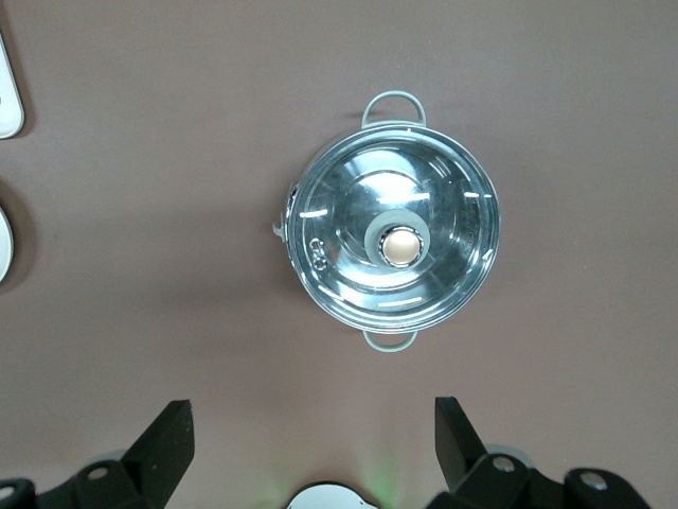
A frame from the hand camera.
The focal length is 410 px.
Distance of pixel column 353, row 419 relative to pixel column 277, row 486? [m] 0.188 metres
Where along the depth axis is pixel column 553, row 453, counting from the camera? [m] 0.699 metres
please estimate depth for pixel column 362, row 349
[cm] 64.4 centimetres
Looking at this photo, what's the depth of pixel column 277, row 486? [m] 0.709 metres
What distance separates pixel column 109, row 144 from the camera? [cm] 56.0 centimetres
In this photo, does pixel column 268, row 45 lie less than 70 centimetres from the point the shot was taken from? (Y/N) Y
